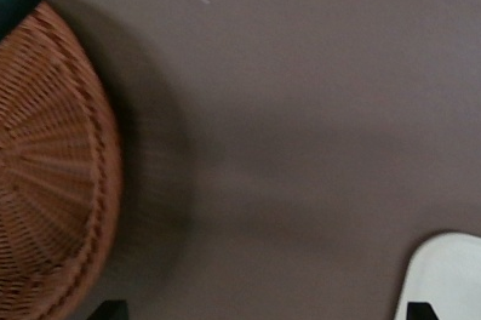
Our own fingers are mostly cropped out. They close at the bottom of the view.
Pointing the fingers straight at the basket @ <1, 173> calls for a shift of twenty-three centimetres to the left and zero centimetres up.
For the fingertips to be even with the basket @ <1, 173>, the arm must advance twenty-two centimetres.
